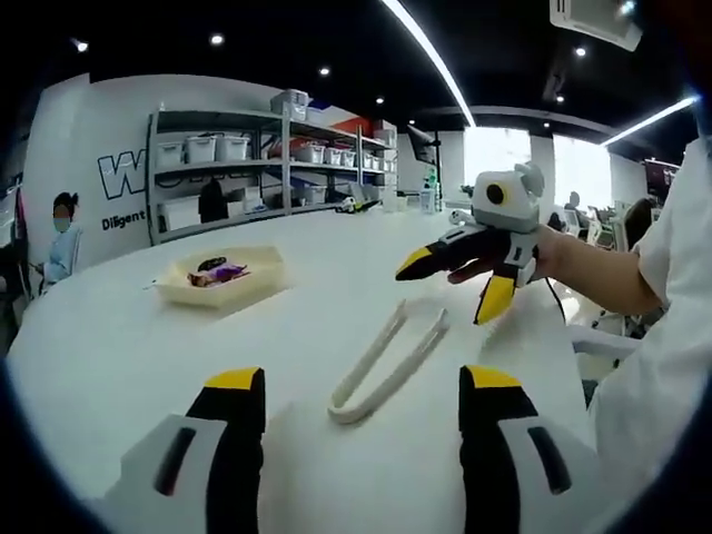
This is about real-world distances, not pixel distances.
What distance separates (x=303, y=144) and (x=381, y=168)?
159.9 centimetres

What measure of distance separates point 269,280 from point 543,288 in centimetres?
39.3

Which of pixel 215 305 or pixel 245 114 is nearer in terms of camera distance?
pixel 215 305

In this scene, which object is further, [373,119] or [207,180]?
[373,119]

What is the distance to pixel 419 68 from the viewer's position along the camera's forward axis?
2483 millimetres

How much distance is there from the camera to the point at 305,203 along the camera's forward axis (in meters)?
2.855

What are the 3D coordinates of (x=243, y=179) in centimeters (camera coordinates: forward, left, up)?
(241.6, 140.2, 103.2)

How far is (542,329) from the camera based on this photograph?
0.181m

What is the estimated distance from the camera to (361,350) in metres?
0.183

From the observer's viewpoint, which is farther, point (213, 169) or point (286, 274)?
point (213, 169)

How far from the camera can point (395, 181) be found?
4.620m

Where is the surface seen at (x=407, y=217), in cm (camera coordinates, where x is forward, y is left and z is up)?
(106.3, -21.8, 22.7)

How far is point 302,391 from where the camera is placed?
0.140 meters

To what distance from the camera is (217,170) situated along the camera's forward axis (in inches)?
73.39

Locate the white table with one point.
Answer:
(134,357)

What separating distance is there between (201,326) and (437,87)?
178.02 inches

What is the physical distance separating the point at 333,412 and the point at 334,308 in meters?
0.142

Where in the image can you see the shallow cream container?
(219, 278)

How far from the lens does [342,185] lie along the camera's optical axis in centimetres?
381.5
